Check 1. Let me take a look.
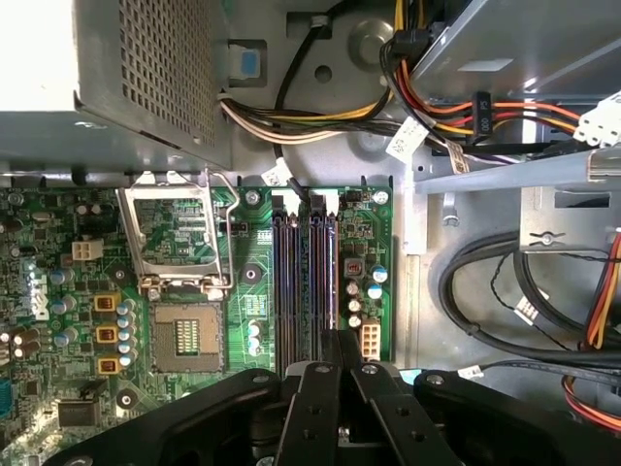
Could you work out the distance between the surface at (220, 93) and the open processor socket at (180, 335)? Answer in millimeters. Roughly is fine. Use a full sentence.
The distance separating the surface at (220, 93) and the open processor socket at (180, 335) is roughly 135 mm.
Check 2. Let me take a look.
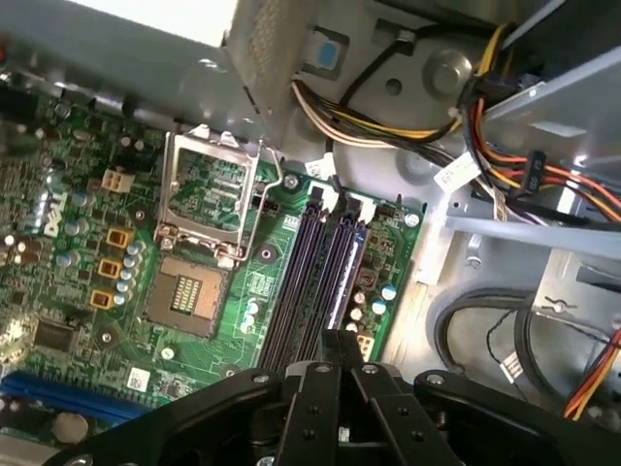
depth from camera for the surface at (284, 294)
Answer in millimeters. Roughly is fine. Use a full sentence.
From the lens, the surface at (284, 294) is about 218 mm away.
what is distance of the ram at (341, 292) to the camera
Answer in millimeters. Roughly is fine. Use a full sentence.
The camera is separated from the ram at (341, 292) by 205 mm.
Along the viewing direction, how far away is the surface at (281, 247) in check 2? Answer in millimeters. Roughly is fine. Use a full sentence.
The estimated depth of the surface at (281, 247) in check 2 from the camera is 220 mm.
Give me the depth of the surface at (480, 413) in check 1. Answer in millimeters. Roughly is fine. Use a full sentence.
The range from the camera to the surface at (480, 413) in check 1 is 95 mm.
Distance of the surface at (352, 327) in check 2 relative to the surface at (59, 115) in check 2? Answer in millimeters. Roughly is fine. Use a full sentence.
The direct distance between the surface at (59, 115) in check 2 and the surface at (352, 327) in check 2 works out to 201 mm.
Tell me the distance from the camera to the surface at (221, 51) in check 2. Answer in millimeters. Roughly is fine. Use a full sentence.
The surface at (221, 51) in check 2 lies at roughly 76 mm from the camera.
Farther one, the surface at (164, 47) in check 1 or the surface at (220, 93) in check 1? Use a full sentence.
Of the surface at (164, 47) in check 1 and the surface at (220, 93) in check 1, the one sitting further away is the surface at (220, 93) in check 1.
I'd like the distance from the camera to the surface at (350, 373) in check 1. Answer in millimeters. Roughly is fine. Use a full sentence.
Seen from the camera, the surface at (350, 373) in check 1 lies at a depth of 119 mm.
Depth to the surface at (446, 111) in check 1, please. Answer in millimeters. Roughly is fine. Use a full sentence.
The estimated depth of the surface at (446, 111) in check 1 from the camera is 188 mm.
